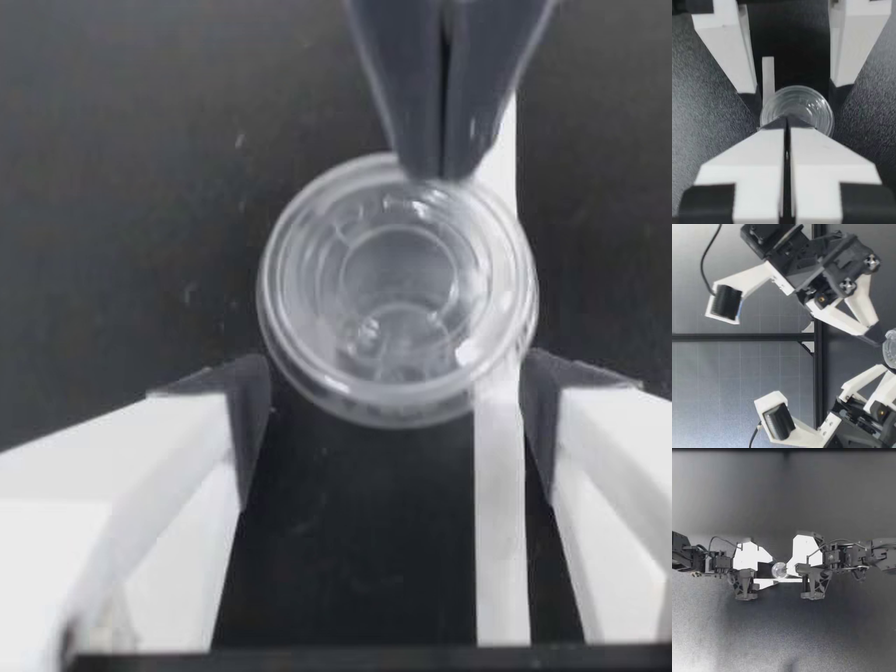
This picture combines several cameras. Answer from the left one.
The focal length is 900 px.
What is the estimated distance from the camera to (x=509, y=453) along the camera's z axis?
15.9cm

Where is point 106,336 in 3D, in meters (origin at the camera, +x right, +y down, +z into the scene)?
(-0.043, 0.000, 0.174)

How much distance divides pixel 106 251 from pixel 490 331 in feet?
0.267

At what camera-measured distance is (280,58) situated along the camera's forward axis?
19.4 centimetres

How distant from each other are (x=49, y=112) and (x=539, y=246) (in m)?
0.107

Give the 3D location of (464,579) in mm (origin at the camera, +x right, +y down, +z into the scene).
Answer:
(22, 42, 152)

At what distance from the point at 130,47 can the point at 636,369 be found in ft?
0.417

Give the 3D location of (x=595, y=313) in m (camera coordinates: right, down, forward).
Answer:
(0.049, -0.004, 0.166)

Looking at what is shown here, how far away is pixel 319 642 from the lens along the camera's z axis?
15.0 cm

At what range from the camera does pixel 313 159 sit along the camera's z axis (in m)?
0.184

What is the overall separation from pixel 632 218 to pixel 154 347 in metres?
0.096

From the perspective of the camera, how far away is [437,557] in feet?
0.503

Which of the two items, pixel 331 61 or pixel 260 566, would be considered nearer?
pixel 260 566

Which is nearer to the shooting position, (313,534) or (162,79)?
(313,534)

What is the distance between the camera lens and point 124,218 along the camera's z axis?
183 mm

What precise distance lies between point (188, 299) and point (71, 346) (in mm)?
23

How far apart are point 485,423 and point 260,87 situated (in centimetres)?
8.7

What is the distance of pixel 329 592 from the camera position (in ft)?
0.501

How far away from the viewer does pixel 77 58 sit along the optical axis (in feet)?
0.653

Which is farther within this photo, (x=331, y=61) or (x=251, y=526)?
(x=331, y=61)

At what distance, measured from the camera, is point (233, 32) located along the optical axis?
19.7cm
